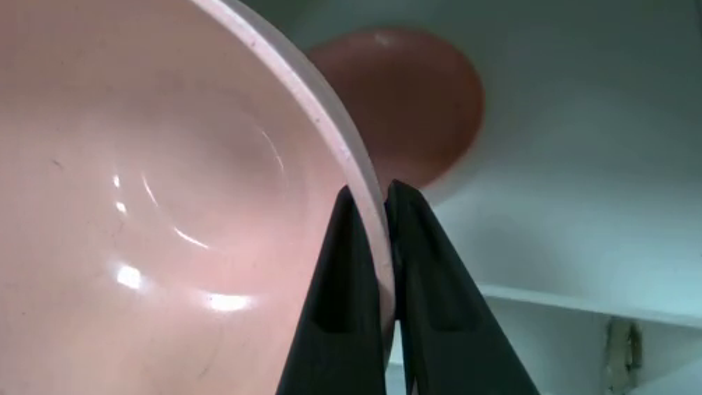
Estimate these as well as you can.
### How far from the camera would you say the plate at pixel (415, 97) is?
(A) 911 mm (B) 549 mm (C) 330 mm
C

### Depth reading at the bowl at pixel (113, 207)?
(A) 168 mm (B) 76 mm (C) 369 mm
A

### I need to know which is nearer the camera, the point at (162, 11) or the point at (302, 20).
(A) the point at (162, 11) (B) the point at (302, 20)
A

### Identify the one closer to the camera: the point at (152, 127) or the point at (669, 55).
(A) the point at (669, 55) (B) the point at (152, 127)
B

